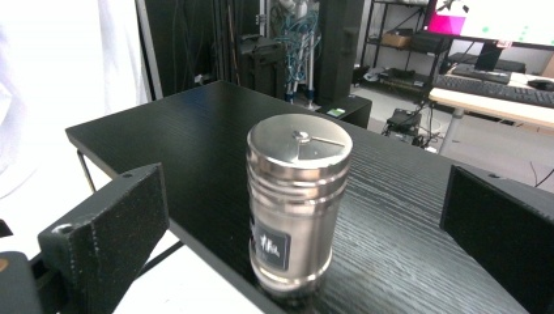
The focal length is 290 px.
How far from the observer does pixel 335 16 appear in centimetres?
212.4

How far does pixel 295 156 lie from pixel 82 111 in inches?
70.82

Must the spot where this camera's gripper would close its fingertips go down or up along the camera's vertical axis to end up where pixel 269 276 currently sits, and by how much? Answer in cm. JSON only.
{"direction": "down", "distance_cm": 5.0}

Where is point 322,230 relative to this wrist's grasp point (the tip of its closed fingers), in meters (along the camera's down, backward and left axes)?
(0.024, -0.005, -0.010)

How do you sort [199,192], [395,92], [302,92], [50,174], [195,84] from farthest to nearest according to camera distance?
[395,92]
[302,92]
[195,84]
[50,174]
[199,192]

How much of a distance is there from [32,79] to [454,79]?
6.327 ft

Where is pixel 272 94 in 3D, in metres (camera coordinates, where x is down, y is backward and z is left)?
(-0.465, -2.160, 0.033)

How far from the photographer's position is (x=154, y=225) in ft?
0.270

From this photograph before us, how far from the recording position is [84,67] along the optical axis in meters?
1.466

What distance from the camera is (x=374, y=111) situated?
8.345 ft

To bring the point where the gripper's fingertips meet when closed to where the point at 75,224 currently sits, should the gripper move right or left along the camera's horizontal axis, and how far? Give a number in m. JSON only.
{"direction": "left", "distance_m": 0.048}

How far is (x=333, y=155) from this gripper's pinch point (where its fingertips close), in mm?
17

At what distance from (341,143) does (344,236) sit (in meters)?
0.086

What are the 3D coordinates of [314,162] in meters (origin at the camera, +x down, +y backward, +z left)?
(0.002, -0.098, -0.013)

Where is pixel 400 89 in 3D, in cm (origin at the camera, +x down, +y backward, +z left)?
(-64.8, -275.9, -120.6)

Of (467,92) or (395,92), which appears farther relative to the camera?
(395,92)

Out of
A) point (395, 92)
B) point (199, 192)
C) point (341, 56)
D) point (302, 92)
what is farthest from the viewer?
point (395, 92)

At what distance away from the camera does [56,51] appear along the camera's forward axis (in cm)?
136.9

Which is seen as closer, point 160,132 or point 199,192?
point 199,192

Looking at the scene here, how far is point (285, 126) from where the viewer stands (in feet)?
0.394

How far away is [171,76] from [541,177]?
240.1 centimetres

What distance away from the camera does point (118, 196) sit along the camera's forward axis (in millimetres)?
67

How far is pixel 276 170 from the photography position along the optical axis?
9.9 cm

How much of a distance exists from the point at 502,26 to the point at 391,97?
5.579 feet

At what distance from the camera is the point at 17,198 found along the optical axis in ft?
4.667

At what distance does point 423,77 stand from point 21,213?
10.518 ft

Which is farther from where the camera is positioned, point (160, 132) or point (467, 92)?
point (467, 92)
